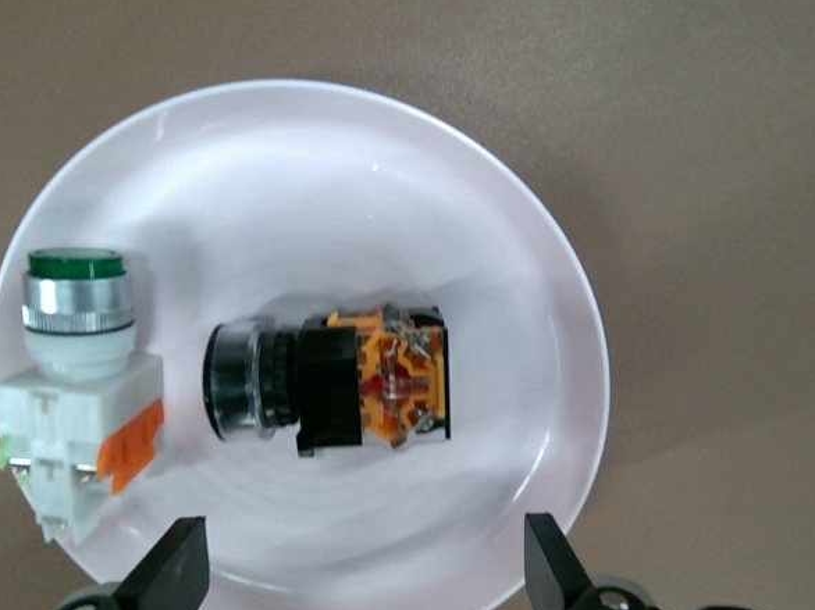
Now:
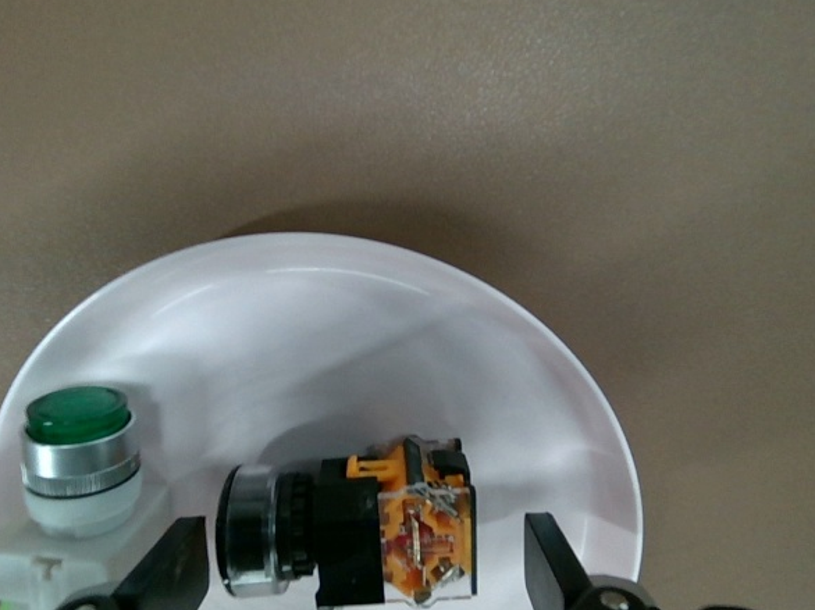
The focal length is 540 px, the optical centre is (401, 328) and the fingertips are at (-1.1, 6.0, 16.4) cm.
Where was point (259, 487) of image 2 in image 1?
[243, 335]
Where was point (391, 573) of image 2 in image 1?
[368, 415]
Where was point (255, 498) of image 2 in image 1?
[239, 345]
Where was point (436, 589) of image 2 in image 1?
[411, 433]
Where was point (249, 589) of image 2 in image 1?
[237, 433]
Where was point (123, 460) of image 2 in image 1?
[118, 307]
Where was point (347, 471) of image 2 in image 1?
[327, 322]
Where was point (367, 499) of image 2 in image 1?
[345, 346]
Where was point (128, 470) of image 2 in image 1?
[123, 319]
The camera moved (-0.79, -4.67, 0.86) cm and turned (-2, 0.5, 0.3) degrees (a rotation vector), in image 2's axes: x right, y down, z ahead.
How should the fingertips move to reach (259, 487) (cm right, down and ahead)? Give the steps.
Same point in image 1: (243, 335)
Lens distortion: small
Without the rotation = (243, 335) rotated by (2, -0.5, -0.3) degrees = (238, 317)
Disparity in y = 317 - 487 = -170 px
Pixels from centre = 317 - 328 = -11 px
Depth = (focal length · move down - pixels from centre · move ahead) / disparity = (540 · (-4.67) - (-11) · 0.86) / (-170) = (-2521.8 - (-9.46)) / (-170) = -2512.34 / (-170) = 14.8 cm
Right of the camera = (x - centre x) · depth / focal length = (259 - 401) · 14.8 / 540 = -3.9 cm
Down from the camera = (y - centre y) · depth / focal length = (487 - 328) · 14.8 / 540 = 4.4 cm
Offset = (right, down, depth) - fingertips = (-3.9, 4.4, 14.8) - (-1.1, 6.0, 16.4) = (-2.8, -1.6, -1.6) cm
Would the fingertips close on that exact spot? no
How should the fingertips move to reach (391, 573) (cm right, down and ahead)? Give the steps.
Same point in image 1: (368, 415)
Lens distortion: small
Without the rotation = (368, 415) rotated by (2, -0.5, -0.3) degrees = (364, 396)
Disparity in y = 396 - 573 = -177 px
Pixels from centre = 396 - 328 = 68 px
Depth = (focal length · move down - pixels from centre · move ahead) / disparity = (540 · (-4.67) - 68 · 0.86) / (-177) = (-2521.8 - 58.48) / (-177) = -2580.28 / (-177) = 14.6 cm
Right of the camera = (x - centre x) · depth / focal length = (391 - 401) · 14.6 / 540 = -0.3 cm
Down from the camera = (y - centre y) · depth / focal length = (573 - 328) · 14.6 / 540 = 6.6 cm
Offset = (right, down, depth) - fingertips = (-0.3, 6.6, 14.6) - (-1.1, 6.0, 16.4) = (0.8, 0.6, -1.8) cm
Would the fingertips close on that exact spot? yes
